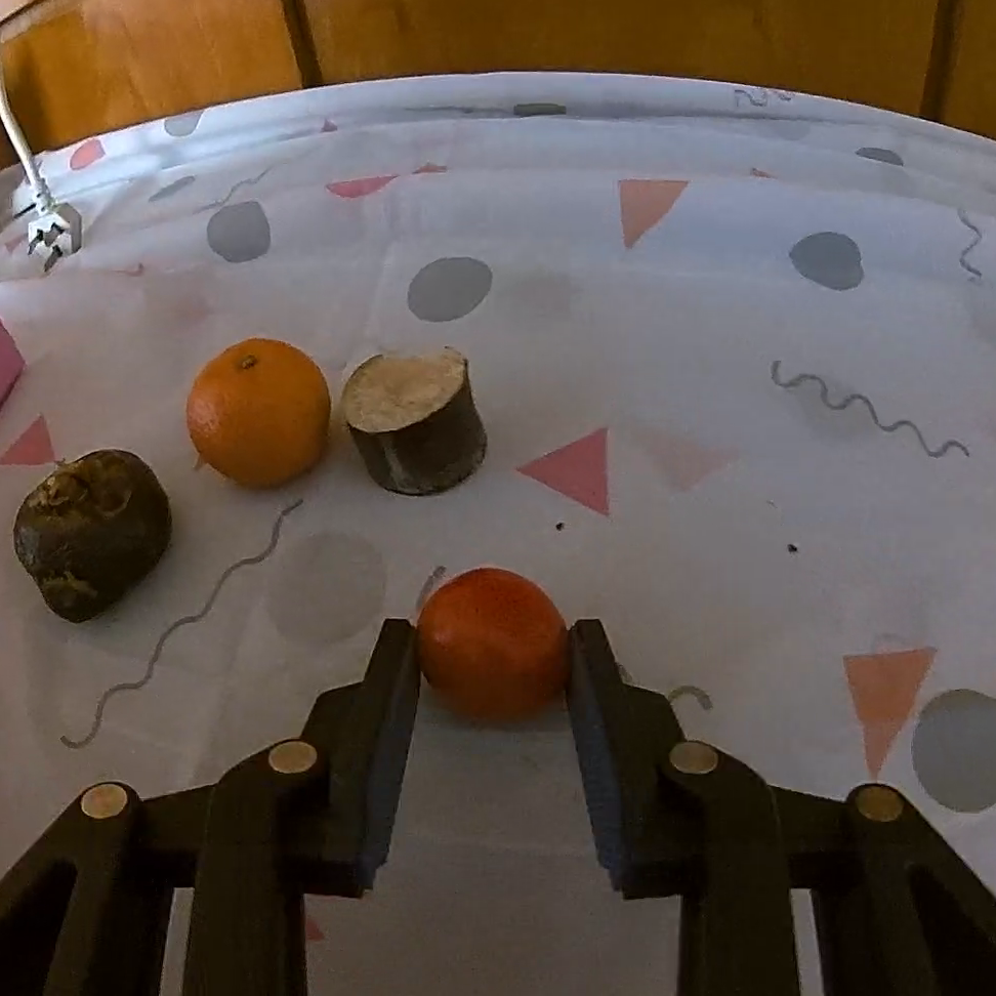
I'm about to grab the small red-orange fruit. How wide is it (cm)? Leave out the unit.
2.7
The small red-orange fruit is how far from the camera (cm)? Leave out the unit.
10.6
